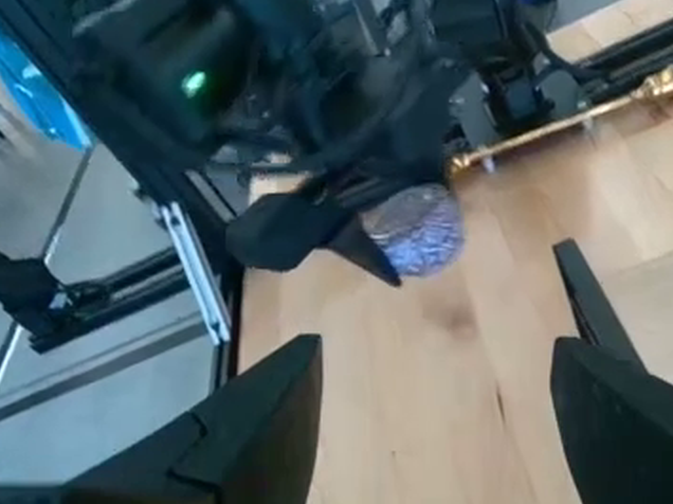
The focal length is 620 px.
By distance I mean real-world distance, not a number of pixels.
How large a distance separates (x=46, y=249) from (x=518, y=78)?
2.95 meters

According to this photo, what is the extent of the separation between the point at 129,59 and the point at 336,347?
0.34 metres

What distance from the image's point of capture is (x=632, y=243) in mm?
482

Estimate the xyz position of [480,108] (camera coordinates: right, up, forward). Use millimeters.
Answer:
(158, 157, 664)

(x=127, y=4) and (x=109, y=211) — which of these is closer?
(x=127, y=4)

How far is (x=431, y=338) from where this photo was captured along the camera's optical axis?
51.5 centimetres

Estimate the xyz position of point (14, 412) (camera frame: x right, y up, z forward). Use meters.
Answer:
(-1.174, -0.587, 2.335)

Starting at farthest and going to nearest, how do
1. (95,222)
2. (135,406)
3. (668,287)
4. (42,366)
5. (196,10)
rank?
(95,222)
(42,366)
(135,406)
(196,10)
(668,287)

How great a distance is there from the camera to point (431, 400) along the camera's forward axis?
472mm

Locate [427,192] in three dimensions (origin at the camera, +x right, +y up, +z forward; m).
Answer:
(0.059, 0.039, 0.395)

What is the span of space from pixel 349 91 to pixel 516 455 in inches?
10.40

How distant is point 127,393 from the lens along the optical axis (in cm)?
210.2

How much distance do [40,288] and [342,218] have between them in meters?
0.53

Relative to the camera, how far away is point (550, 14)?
245.7 centimetres

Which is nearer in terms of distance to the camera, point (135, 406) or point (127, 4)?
point (127, 4)

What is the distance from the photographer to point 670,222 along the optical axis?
478 millimetres

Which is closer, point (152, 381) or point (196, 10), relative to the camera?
point (196, 10)

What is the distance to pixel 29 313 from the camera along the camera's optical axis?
0.75 meters

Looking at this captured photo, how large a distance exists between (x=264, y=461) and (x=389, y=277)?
32.5cm

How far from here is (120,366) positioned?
2.23 metres

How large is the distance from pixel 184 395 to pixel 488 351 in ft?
5.41

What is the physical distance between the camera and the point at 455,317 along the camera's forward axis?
1.698ft

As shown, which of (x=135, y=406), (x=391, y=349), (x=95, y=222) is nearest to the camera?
(x=391, y=349)
